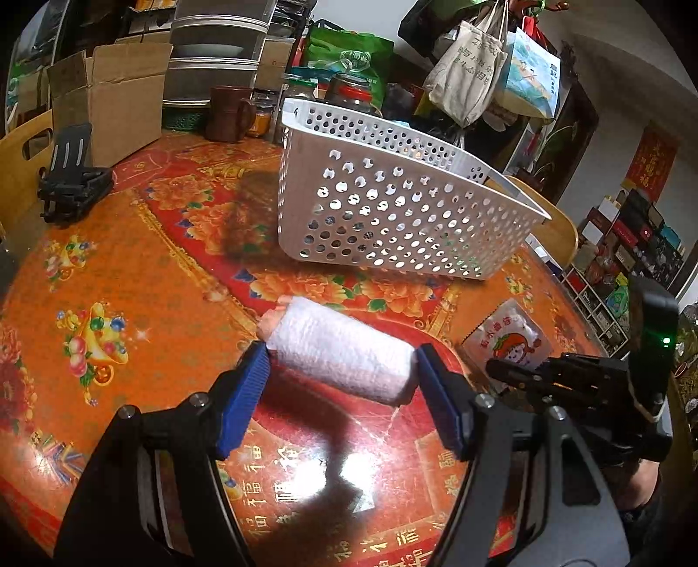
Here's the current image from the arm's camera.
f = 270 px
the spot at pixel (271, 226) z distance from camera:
277mm.
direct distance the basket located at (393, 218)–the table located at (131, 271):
226mm.
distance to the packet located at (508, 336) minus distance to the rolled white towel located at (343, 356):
73mm.
